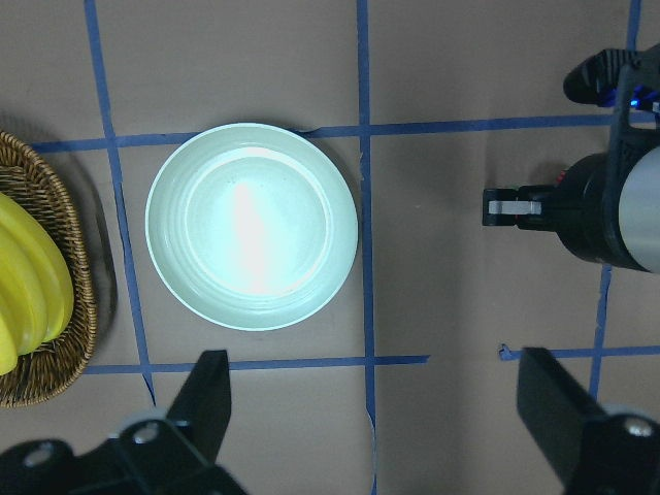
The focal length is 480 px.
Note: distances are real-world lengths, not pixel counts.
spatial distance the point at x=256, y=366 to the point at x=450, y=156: 11.5 inches.
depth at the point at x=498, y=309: 19.5 inches.
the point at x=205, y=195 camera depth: 17.9 inches.
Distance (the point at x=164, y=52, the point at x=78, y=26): 3.0 inches.
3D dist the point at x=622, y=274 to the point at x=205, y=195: 16.5 inches.
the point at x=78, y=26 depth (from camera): 16.7 inches.
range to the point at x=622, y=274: 19.1 inches.
